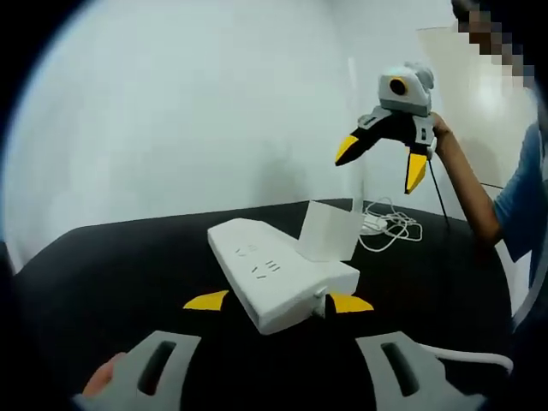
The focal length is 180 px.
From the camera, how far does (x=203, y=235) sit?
0.324m

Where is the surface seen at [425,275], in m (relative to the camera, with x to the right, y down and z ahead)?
(0.184, 0.083, 0.163)

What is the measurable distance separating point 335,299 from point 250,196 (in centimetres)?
53.4

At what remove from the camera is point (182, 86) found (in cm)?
40.5

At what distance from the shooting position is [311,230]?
0.550 ft

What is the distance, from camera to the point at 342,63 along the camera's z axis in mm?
699

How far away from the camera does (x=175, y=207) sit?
1.568 ft

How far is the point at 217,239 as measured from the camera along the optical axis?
22.7 cm

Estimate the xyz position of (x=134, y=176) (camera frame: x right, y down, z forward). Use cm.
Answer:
(-41.9, -9.4, 39.1)

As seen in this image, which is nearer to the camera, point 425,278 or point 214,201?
point 425,278

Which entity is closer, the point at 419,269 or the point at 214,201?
the point at 419,269

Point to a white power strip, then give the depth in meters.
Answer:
(267, 278), 0.136 meters

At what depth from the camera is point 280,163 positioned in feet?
2.094

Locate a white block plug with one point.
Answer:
(329, 231)

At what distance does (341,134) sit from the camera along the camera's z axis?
30.39 inches

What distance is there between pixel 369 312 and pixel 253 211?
1.581 ft

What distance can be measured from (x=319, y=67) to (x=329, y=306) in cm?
90.9

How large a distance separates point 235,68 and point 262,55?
0.441 ft

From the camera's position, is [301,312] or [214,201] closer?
[301,312]
